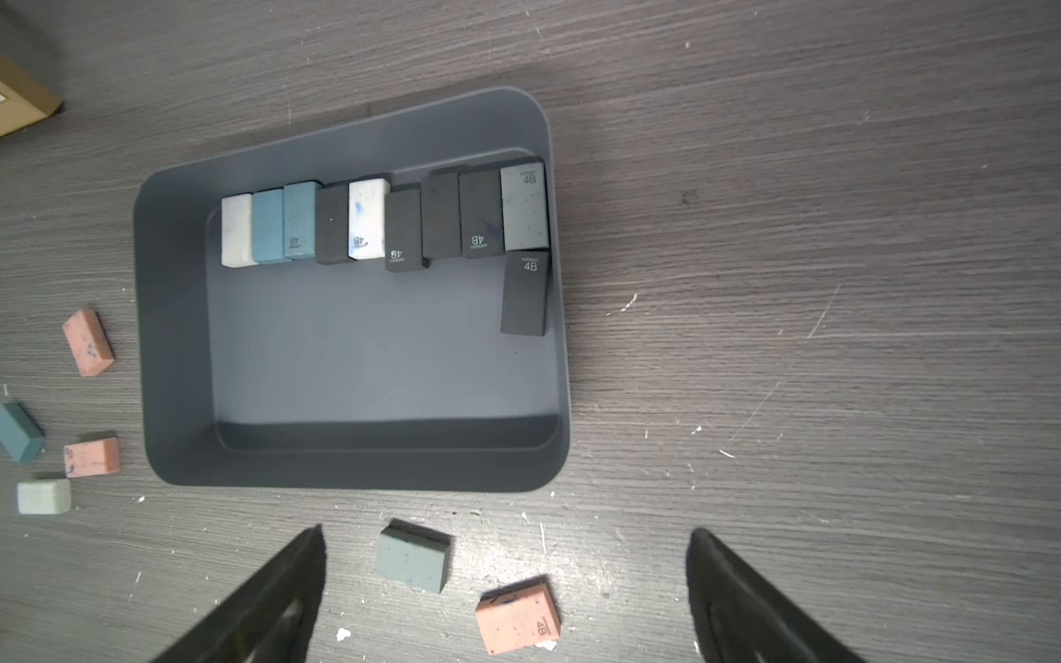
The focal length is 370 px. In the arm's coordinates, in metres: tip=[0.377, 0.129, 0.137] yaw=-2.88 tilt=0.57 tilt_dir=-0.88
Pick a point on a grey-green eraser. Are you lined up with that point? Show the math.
Grey-green eraser: at (414, 559)
Spot straight below the gripper: (565, 451)
Error right in the picture ~ -0.095 m
Error up in the picture ~ -0.073 m
Picture right, in the arm's axes = (cos(yaw), sin(yaw)) = (cos(-2.88), sin(-2.88)) = (-0.966, -0.259)
Picture up, in the arm's axes = (-sin(yaw), cos(yaw)) = (0.259, -0.966)
Move = error right * picture right + error up * picture up = -0.095 * (-0.966, -0.259) + (-0.073) * (0.259, -0.966) = (0.073, 0.095) m
Goal = tip + move = (0.377, 0.129) + (0.073, 0.095) = (0.450, 0.224) m
Length of the move = sqrt(0.073**2 + 0.095**2) = 0.120 m
Lined up (within 0.02 m)? 0.120 >= 0.02, so no
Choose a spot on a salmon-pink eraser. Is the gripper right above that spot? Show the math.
Salmon-pink eraser: at (519, 614)
Spot straight below the gripper: (565, 451)
Error right in the picture ~ -0.029 m
Error up in the picture ~ -0.093 m
Picture right, in the arm's axes = (cos(yaw), sin(yaw)) = (cos(-2.88), sin(-2.88)) = (-0.966, -0.259)
Picture up, in the arm's axes = (-sin(yaw), cos(yaw)) = (0.259, -0.966)
Move = error right * picture right + error up * picture up = -0.029 * (-0.966, -0.259) + (-0.093) * (0.259, -0.966) = (0.004, 0.097) m
Goal = tip + move = (0.377, 0.129) + (0.004, 0.097) = (0.381, 0.226) m
Length of the move = sqrt(0.004**2 + 0.097**2) = 0.097 m
Lined up (within 0.02 m)? 0.097 >= 0.02, so no
